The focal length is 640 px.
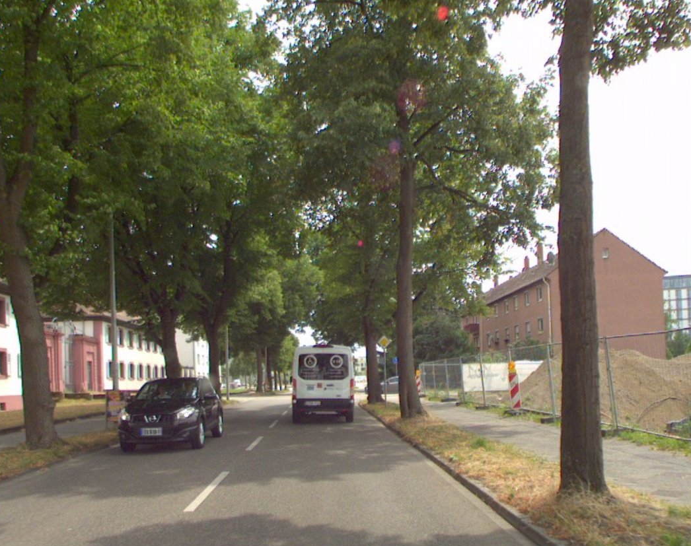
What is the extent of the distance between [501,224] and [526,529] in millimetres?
13295

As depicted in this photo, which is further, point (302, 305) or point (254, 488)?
point (302, 305)

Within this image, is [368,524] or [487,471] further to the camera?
[487,471]

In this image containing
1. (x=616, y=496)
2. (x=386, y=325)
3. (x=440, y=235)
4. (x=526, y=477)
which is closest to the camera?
(x=616, y=496)

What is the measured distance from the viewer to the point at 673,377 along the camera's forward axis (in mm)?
31436

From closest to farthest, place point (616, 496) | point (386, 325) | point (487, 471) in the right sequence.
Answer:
point (616, 496)
point (487, 471)
point (386, 325)

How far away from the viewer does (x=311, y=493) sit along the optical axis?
7.96 meters

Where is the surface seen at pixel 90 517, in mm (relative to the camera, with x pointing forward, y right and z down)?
(6710, -2858, 2680)

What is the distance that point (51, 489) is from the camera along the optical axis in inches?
343

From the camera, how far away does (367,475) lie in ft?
30.7

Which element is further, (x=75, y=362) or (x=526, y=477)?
(x=75, y=362)

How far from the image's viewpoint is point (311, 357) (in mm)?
19629

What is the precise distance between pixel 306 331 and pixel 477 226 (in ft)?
158

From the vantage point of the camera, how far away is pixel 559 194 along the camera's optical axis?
680 centimetres

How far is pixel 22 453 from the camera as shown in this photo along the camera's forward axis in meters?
11.8

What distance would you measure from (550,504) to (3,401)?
36.3 meters

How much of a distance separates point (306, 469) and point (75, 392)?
1688 inches

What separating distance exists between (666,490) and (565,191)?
3.45 metres

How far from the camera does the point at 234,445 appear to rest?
1369cm

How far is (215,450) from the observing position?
12913 millimetres

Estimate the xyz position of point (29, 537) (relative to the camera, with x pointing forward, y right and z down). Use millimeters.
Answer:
(5894, -3145, 2570)

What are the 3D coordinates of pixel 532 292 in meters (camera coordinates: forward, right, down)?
(58.99, 16.61, 1.93)

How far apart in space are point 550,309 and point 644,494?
4962 centimetres
